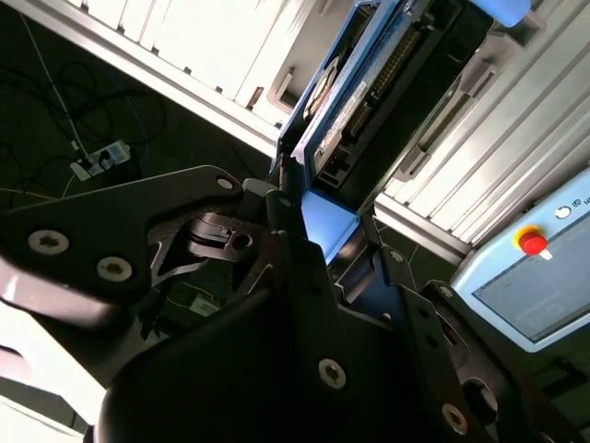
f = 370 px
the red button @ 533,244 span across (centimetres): 3
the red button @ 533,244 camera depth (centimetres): 45
